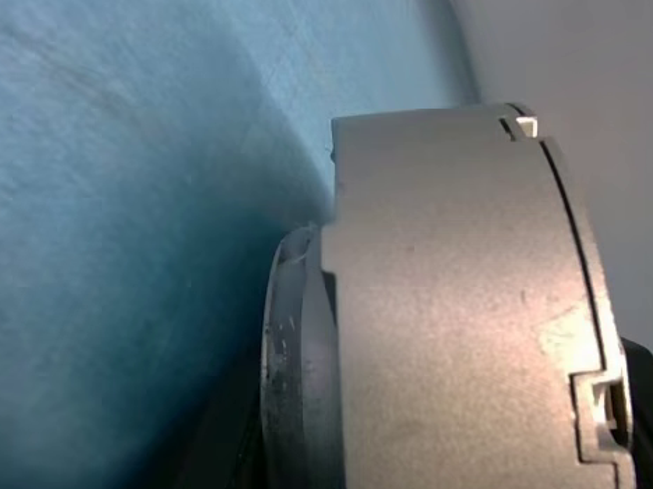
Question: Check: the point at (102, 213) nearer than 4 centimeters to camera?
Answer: no

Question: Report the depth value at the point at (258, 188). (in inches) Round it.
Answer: roughly 4 inches

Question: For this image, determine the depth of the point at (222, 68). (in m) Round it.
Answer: roughly 0.11 meters

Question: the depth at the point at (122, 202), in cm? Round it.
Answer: roughly 8 centimeters

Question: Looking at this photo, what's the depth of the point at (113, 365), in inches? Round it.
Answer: roughly 3 inches

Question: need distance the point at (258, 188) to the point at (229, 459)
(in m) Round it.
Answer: roughly 0.06 meters

